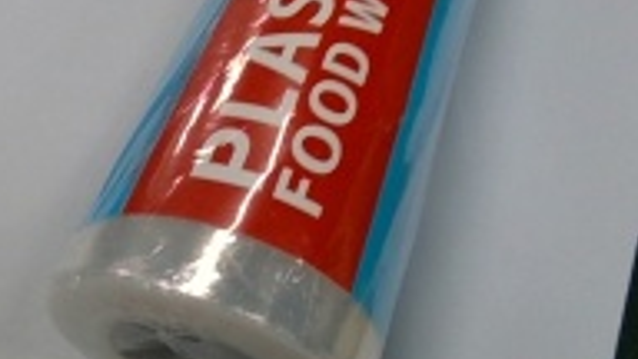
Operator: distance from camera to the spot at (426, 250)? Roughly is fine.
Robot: I'd say 19 cm.
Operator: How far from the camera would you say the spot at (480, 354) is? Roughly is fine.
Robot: I'd estimate 17 cm.
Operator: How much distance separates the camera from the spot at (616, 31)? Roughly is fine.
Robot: That's 23 cm.
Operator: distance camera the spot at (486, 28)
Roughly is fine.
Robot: The camera is 23 cm from the spot at (486, 28).
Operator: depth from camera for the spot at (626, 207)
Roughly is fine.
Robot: It's about 19 cm away.
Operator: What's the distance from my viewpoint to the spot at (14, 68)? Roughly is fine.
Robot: Estimated at 22 cm.
